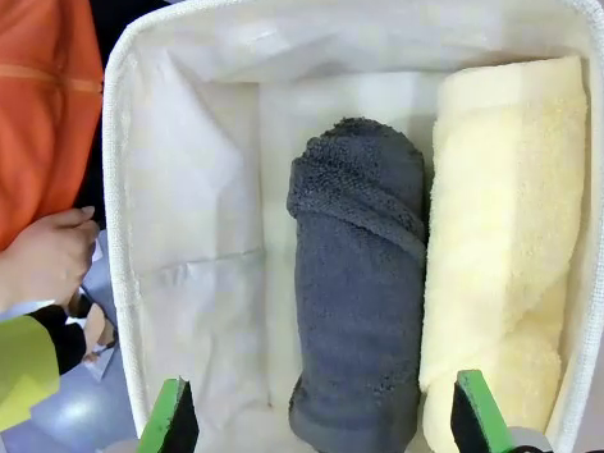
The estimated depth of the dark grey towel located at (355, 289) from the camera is 24 cm.
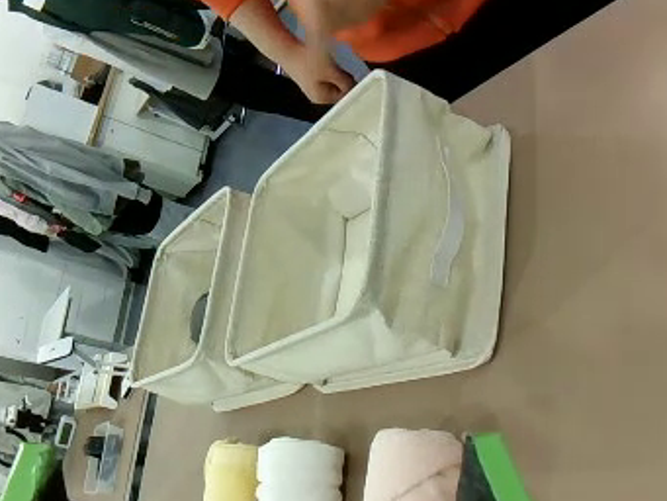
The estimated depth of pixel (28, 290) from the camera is 521 cm.
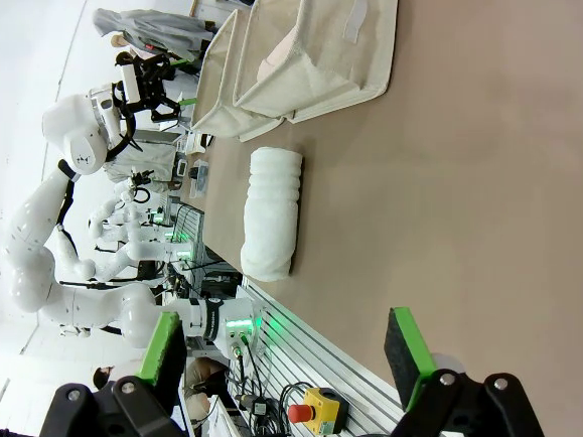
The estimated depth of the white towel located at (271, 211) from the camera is 55 cm.
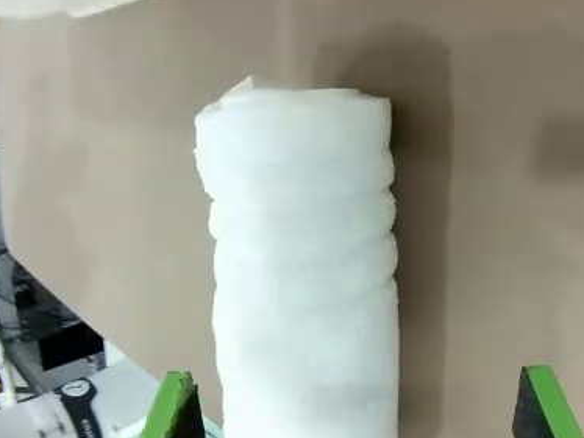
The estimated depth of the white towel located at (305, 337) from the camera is 22 cm.
